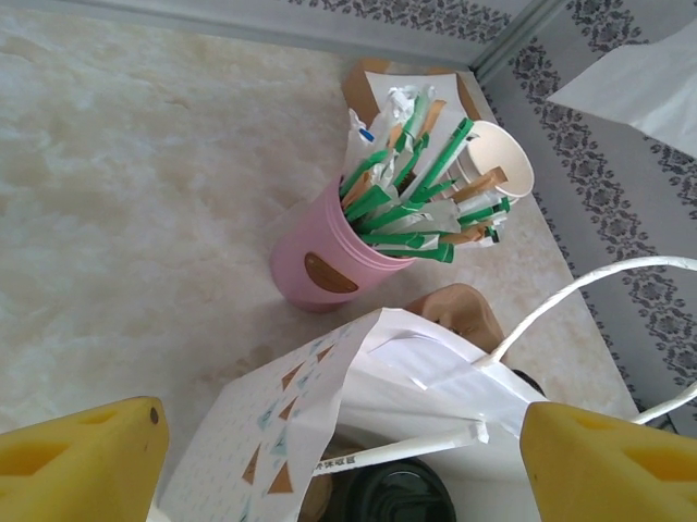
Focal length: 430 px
In a straight line, how far is the pink cup located at (322,265) from the fingertips?
29.6 cm.
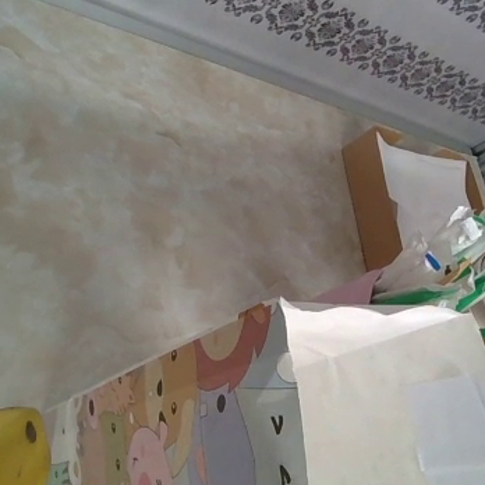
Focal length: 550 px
In a straight line, how far is the cartoon-print paper bag located at (180,467) from the fingertips?
13.5 cm.
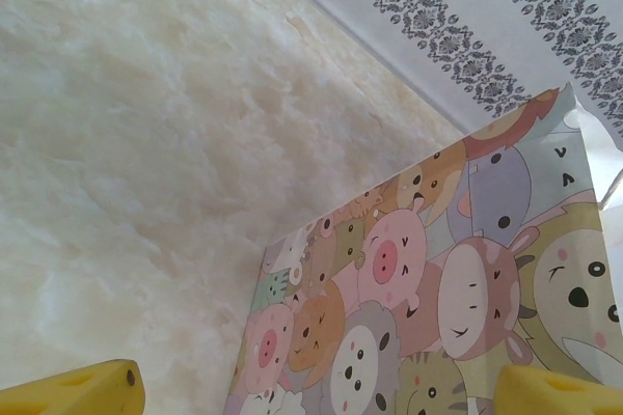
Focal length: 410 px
In a straight line, how far is the cartoon-print paper bag located at (460,271) from the fingertips?
11.4 cm.
